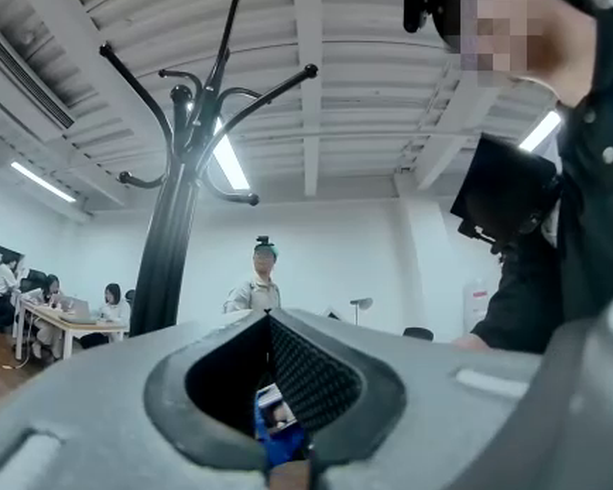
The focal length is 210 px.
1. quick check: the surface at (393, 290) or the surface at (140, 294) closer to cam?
The surface at (140, 294)
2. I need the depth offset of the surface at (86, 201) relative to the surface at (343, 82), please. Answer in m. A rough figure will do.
About 1.5 m
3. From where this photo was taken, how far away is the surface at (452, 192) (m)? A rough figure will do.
About 3.2 m
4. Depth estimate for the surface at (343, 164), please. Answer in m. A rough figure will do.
About 3.0 m
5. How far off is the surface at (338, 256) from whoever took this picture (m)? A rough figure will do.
About 3.1 m
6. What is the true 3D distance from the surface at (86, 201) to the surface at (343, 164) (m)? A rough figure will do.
About 5.5 m
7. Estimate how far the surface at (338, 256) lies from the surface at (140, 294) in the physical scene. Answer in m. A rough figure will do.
About 2.9 m
